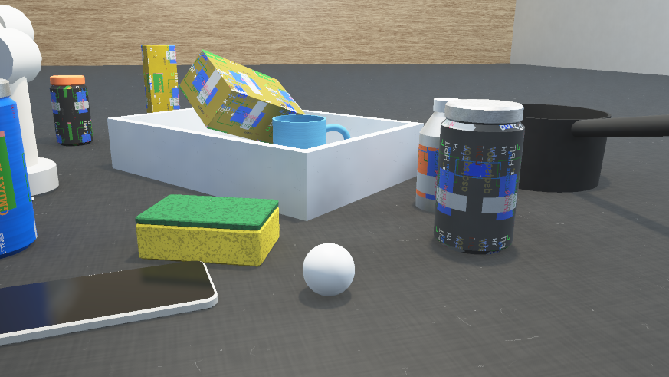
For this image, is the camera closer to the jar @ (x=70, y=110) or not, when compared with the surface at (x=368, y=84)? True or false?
True.

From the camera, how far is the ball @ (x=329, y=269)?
Approximately 14.9 inches.

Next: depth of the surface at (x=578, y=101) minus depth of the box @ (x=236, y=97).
Approximately 40.7 inches.

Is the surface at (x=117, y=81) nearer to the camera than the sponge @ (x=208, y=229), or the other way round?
The sponge @ (x=208, y=229).

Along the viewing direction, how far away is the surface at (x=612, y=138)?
Approximately 41.8 inches.

